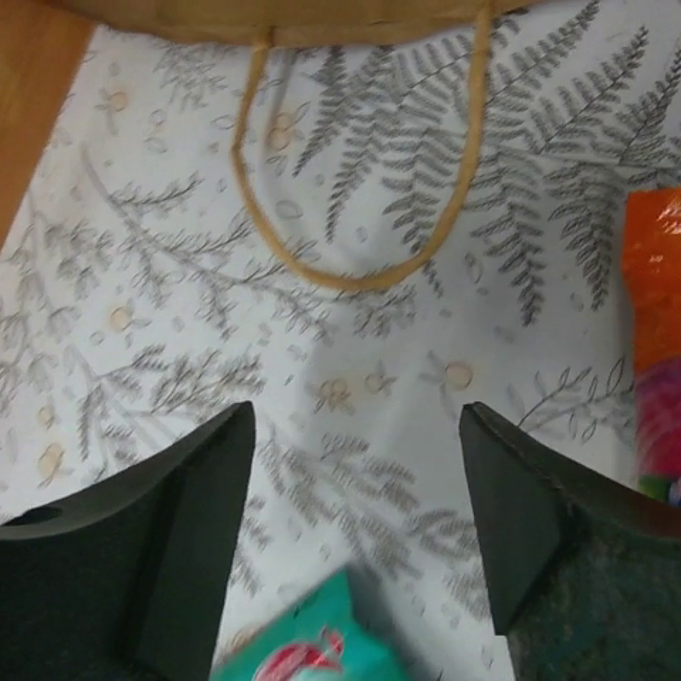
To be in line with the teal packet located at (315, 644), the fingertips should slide 1.2 cm left.
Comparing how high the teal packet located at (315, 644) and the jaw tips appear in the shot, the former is lower.
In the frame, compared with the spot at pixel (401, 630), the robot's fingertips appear higher.
